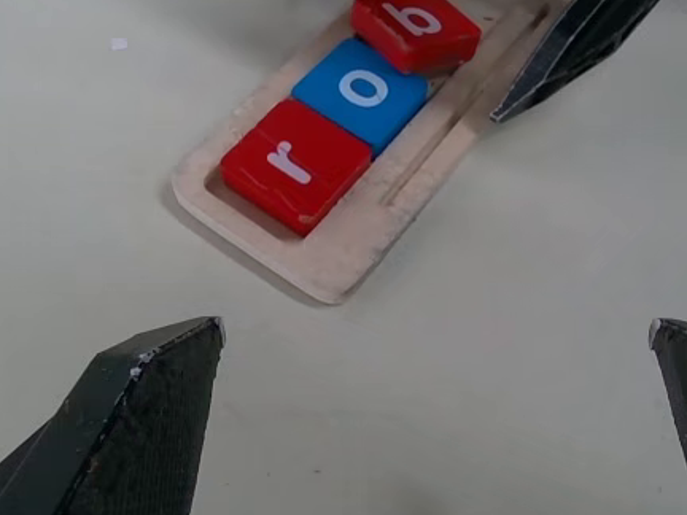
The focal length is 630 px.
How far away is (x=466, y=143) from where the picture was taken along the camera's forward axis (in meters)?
0.193

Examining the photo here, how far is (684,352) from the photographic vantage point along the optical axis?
8.7cm

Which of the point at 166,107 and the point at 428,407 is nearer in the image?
the point at 428,407

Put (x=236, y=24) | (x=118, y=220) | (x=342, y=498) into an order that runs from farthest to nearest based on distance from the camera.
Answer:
(x=236, y=24) > (x=118, y=220) > (x=342, y=498)

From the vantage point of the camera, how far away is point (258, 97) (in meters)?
0.194

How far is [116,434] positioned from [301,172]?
0.384ft

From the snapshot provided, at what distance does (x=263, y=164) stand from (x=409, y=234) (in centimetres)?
4.5

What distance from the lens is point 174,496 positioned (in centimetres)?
7.9

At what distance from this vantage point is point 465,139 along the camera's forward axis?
19.3 cm

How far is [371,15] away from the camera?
7.63 inches

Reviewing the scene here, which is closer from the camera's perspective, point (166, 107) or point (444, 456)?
point (444, 456)

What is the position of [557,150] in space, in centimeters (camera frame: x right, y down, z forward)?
(6.8, -3.4, 19.6)

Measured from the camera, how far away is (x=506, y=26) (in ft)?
0.719

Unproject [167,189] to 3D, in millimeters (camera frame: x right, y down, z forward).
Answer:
(-49, -19, 181)

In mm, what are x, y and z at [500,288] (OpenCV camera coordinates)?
(44, 9, 171)

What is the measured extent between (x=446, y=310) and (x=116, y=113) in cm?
11.3

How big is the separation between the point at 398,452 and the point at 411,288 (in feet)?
0.147

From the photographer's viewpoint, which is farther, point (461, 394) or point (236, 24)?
point (236, 24)

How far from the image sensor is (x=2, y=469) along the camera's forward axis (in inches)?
2.49

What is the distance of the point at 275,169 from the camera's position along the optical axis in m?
0.174

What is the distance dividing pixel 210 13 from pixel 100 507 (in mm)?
187

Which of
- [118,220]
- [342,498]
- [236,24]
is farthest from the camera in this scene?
[236,24]

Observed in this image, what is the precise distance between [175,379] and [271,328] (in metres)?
0.080
